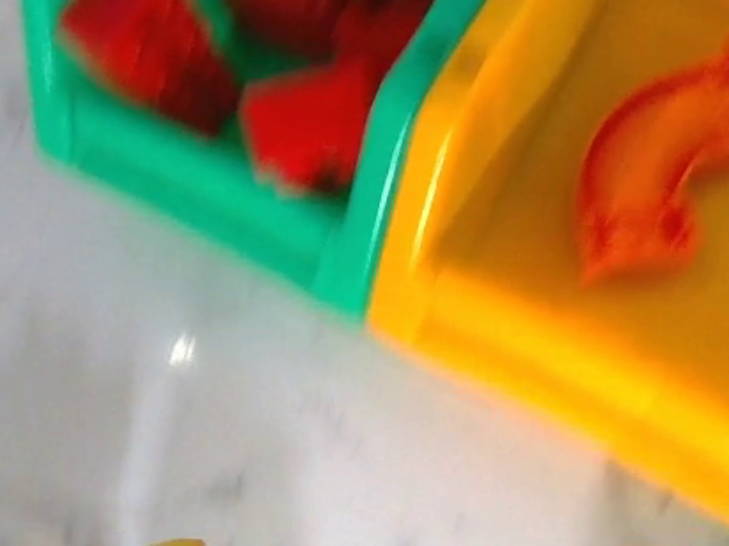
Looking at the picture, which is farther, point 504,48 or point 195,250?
point 195,250

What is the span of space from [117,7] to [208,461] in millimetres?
134

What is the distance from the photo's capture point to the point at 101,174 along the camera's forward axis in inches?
8.67

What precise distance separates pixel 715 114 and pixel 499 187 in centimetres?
6.9

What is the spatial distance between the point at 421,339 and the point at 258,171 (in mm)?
65

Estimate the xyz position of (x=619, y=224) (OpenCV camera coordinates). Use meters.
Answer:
(0.075, -0.014, 0.201)

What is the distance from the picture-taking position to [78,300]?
24.4 centimetres

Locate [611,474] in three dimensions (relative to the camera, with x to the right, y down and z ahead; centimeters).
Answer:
(7.3, 5.9, 19.8)

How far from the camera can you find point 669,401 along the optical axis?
16.0 centimetres

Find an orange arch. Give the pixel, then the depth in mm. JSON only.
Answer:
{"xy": [710, 128], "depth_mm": 208}

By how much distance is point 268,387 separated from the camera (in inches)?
8.79

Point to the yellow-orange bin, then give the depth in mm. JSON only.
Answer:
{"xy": [586, 360], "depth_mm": 166}

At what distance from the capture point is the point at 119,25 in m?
0.20

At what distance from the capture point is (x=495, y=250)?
22.1cm

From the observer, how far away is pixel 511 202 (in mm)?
225

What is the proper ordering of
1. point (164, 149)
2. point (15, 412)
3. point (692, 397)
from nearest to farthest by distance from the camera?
1. point (692, 397)
2. point (164, 149)
3. point (15, 412)

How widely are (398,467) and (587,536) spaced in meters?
0.06

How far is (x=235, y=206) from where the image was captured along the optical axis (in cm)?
20.1

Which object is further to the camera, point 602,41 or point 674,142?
point 602,41
